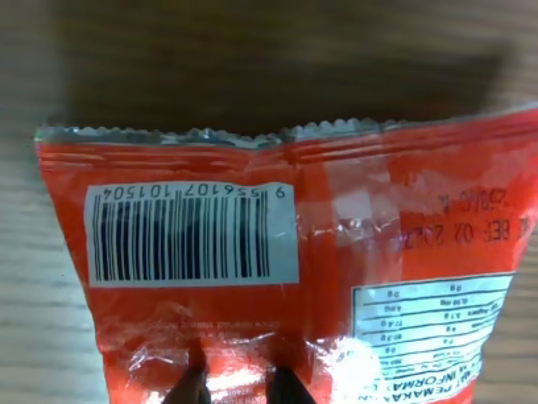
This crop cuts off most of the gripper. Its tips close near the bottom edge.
Question: Is the pointing axis of your fingers within 3 cm of the packet seen at [389, 185]? Yes or no?
Answer: No

Question: Please tell me the depth of the packet seen at [389, 185] as seen from the camera. Measure in cm. Round it.
Answer: About 9 cm.

